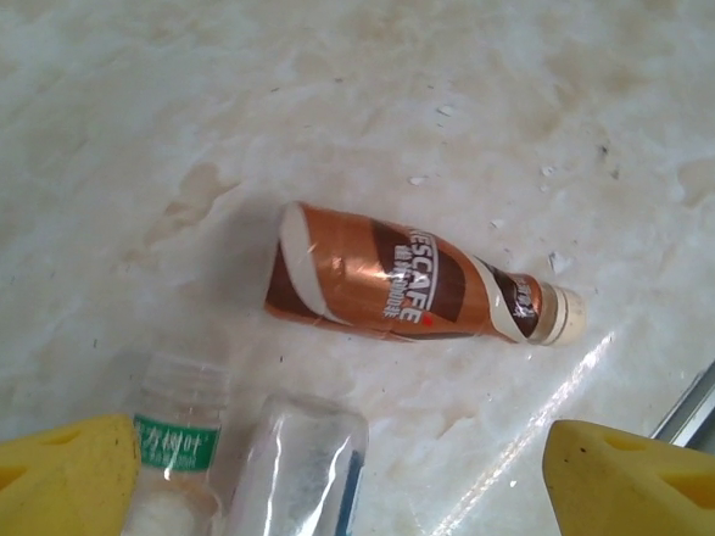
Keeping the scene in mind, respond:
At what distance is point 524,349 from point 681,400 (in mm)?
94

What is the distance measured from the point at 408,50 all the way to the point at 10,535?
0.311 m

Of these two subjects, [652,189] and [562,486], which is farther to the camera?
[652,189]

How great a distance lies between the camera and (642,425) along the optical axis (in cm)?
27.0

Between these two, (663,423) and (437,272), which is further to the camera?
(663,423)

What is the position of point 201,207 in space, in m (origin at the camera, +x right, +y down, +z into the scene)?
(-0.090, -0.035, 0.273)

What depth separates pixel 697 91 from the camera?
318 millimetres

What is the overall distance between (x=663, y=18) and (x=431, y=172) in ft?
0.652

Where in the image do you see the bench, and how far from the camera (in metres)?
(140, 118), 0.280 metres

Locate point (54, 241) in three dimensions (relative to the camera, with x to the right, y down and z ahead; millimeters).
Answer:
(-171, -15, 261)

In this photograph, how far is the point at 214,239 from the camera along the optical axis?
10.63 inches

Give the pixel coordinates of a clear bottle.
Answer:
(296,470)

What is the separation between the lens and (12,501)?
60 millimetres

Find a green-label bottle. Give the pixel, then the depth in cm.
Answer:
[178, 453], 20.3 cm

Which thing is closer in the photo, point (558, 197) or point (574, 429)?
point (574, 429)

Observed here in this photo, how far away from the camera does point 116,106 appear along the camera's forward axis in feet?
0.921

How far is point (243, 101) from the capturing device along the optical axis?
0.289 metres

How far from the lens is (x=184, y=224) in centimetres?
27.0

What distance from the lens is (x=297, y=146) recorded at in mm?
286

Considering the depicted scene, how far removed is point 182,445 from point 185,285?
9.2 centimetres
